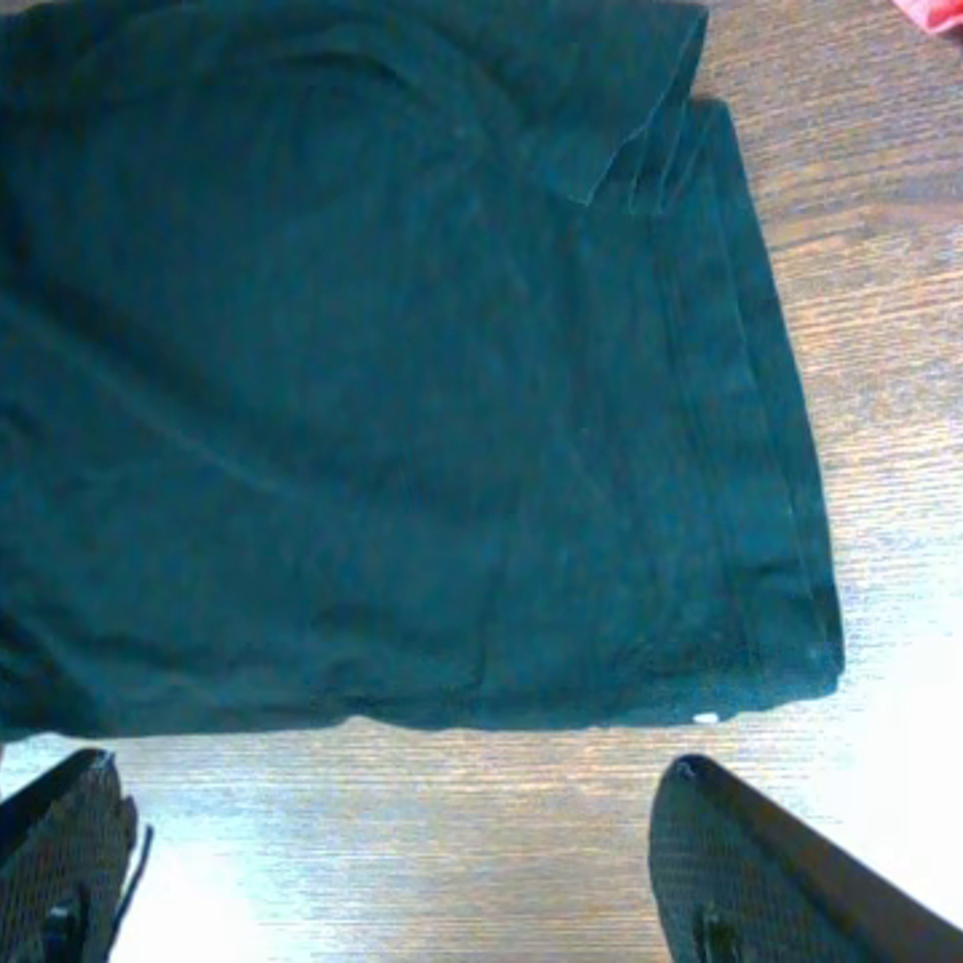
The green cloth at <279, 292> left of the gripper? Yes.
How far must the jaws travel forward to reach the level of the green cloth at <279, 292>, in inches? 10.9 in.
